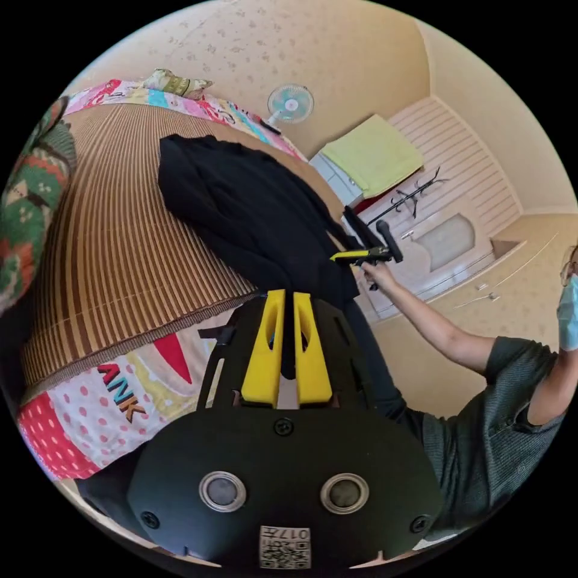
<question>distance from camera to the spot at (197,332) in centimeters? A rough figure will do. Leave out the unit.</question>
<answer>22</answer>
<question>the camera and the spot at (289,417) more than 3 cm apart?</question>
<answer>Yes</answer>
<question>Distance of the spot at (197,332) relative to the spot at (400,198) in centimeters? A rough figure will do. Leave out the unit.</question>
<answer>317</answer>
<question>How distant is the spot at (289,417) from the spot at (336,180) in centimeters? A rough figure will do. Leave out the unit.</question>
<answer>292</answer>
